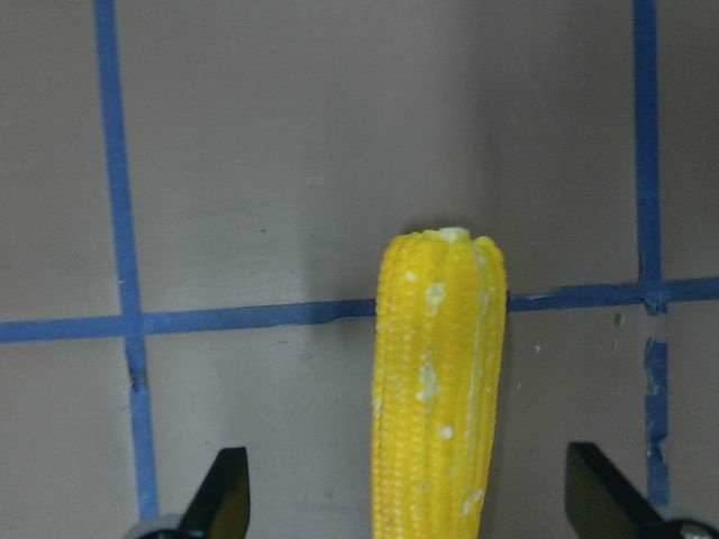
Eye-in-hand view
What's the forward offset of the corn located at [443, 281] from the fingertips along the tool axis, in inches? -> 1.4 in
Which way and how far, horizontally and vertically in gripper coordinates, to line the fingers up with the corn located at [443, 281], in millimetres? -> right 17 mm and up 50 mm
